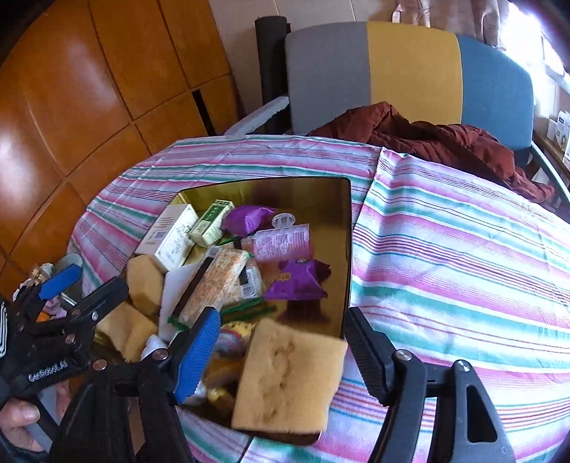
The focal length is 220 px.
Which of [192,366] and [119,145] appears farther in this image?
[119,145]

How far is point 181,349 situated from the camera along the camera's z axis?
75mm

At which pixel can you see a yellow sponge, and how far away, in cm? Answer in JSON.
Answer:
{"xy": [290, 381], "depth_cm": 10.8}

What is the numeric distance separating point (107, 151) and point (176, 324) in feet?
2.934

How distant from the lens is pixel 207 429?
139 mm

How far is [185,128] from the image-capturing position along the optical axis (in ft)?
3.296

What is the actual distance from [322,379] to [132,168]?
0.908 metres

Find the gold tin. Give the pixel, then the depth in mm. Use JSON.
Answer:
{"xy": [286, 192], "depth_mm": 306}

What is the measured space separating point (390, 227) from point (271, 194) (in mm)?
171

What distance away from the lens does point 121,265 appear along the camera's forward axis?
0.332 metres

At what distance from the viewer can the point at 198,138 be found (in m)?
0.661

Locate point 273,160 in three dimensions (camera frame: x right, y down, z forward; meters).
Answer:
(-0.022, -0.146, 0.441)

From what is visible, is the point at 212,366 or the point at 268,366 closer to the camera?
the point at 268,366

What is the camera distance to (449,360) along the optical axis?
0.142 m

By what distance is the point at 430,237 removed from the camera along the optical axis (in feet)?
0.796

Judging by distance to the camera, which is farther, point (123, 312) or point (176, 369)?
point (123, 312)

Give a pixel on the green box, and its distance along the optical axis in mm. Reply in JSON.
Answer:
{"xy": [211, 223], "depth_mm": 297}

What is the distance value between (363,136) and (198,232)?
44.2 cm

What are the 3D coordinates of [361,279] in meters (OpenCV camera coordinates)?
(0.086, 0.053, 0.236)

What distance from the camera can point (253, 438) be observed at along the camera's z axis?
0.430 ft

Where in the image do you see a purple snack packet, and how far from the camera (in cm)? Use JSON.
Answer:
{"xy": [297, 281], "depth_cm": 20.0}
